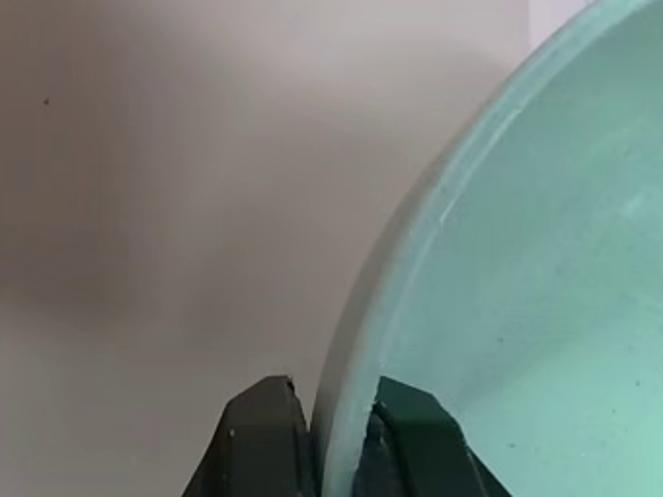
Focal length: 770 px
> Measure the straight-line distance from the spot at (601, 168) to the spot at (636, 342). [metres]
roughly 0.028 metres
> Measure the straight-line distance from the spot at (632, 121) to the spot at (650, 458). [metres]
roughly 0.058 metres
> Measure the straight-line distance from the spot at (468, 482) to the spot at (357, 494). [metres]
roughly 0.010 metres
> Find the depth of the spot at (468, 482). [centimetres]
roughly 6.9 centimetres
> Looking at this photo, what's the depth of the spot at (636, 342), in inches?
roughly 4.9 inches
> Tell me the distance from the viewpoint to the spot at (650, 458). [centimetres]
roughly 13.5 centimetres
